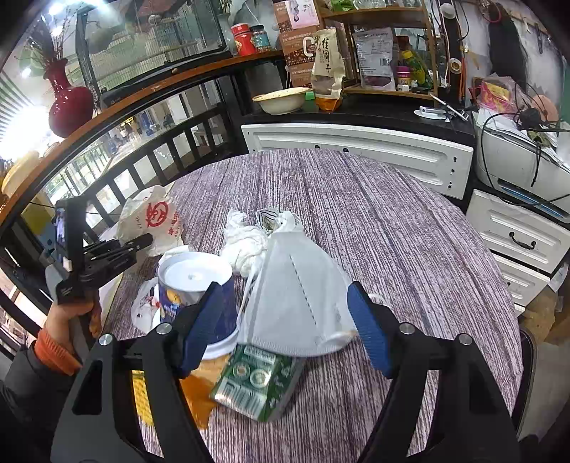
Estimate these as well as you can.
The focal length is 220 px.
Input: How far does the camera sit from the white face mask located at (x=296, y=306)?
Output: Roughly 13.2 centimeters from the viewpoint.
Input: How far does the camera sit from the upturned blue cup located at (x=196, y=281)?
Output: Roughly 15.0 centimeters from the viewpoint.
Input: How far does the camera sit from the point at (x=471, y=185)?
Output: Roughly 39.4 centimeters from the viewpoint.
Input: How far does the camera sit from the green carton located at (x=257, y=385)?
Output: Roughly 11.3 centimeters from the viewpoint.
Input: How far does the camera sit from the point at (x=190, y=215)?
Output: Roughly 37.5 centimeters from the viewpoint.
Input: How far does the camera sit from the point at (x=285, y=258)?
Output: Roughly 13.8 centimeters from the viewpoint.
